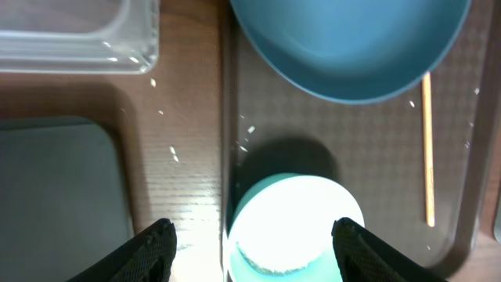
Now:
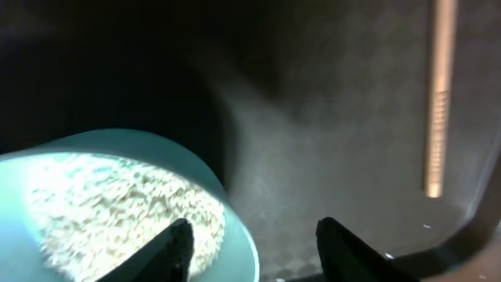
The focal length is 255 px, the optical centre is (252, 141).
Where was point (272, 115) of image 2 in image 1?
[353, 174]
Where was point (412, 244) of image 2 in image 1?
[422, 259]
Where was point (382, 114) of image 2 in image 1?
[402, 177]
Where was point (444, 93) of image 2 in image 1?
[430, 168]
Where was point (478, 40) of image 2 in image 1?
[442, 144]
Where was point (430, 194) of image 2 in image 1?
[430, 224]
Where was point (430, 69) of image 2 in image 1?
[423, 156]
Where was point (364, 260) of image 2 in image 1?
on the gripper
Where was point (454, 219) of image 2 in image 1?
[444, 243]
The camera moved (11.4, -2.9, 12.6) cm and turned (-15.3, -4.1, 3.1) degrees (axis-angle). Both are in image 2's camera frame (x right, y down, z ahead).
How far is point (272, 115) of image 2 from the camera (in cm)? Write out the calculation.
In image 1: (353, 174)
Lens distortion: small
With the camera's turn undone = (353, 174) rotated by (15.3, 4.1, -3.1) degrees = (375, 99)
Shift in x = 375 - 272 = 103 px
Pixels from centre = 375 - 252 = 123 px
Depth = (focal length * move right - pixels from centre * move ahead) / shift = (255 * 11.4 - 123 * 12.6) / 103 = (2907 - 1549.8) / 103 = 1357.2 / 103 = 13.2 cm
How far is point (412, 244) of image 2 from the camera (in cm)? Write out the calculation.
In image 1: (422, 259)
Lens distortion: small
With the camera's turn undone = (422, 259) rotated by (15.3, 4.1, -3.1) degrees = (439, 178)
Shift in y = 178 - 244 = -66 px
Pixels from centre = 178 - 141 = 37 px
Depth = (focal length * move down - pixels from centre * move ahead) / shift = (255 * (-2.9) - 37 * 12.6) / (-66) = (-739.5 - 466.2) / (-66) = -1205.7 / (-66) = 18.3 cm
